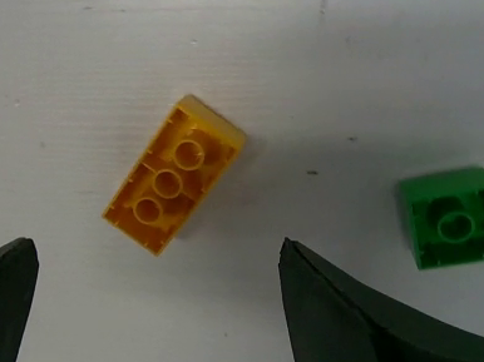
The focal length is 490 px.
The distance from the gripper fingertips to the orange lego is what? No need to be exact.
Answer:
6cm
How far are the pincers' tips from the small green brick? No need to be exact.
Answer:
12cm
